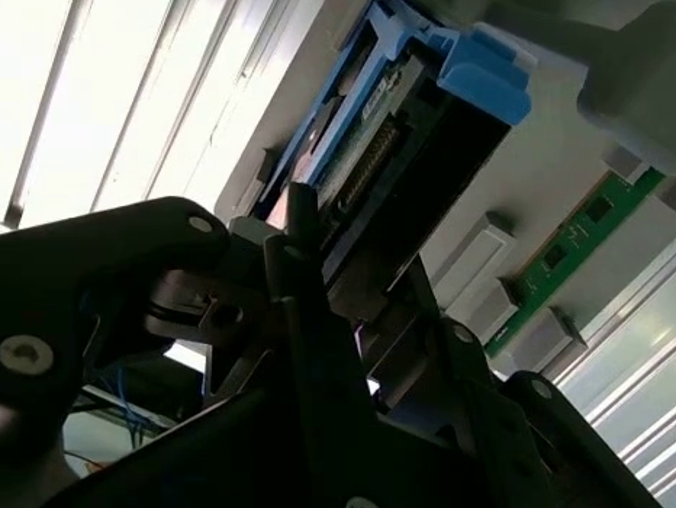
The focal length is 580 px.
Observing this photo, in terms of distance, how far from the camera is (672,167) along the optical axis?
136mm

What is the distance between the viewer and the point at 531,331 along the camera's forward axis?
0.317 metres

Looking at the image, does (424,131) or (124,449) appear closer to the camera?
(424,131)

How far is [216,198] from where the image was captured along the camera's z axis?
29.4cm

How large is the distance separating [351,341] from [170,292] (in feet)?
0.113

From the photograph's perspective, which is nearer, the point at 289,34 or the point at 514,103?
the point at 514,103

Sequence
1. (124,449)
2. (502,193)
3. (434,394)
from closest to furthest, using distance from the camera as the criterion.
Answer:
(434,394), (502,193), (124,449)

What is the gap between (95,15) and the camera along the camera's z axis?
10.00 inches

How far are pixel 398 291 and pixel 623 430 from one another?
11.77 inches

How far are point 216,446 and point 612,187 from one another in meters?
0.250

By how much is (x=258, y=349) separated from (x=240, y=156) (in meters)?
0.197

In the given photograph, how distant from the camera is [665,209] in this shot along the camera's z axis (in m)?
0.289

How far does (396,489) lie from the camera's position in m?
0.072

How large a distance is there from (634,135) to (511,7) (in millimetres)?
127

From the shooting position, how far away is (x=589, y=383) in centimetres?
34.8

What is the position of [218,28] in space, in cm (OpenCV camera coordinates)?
(-5.4, -10.1, 25.8)

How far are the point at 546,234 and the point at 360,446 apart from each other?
9.54 inches

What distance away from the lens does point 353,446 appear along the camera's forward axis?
0.075 meters

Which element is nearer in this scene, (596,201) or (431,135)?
(431,135)

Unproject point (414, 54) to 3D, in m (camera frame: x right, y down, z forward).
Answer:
(0.017, -0.046, 0.136)

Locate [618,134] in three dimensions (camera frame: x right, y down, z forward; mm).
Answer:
(63, -27, 135)

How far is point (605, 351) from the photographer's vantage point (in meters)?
0.338

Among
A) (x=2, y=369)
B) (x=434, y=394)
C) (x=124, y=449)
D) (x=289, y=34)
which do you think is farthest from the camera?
(x=124, y=449)
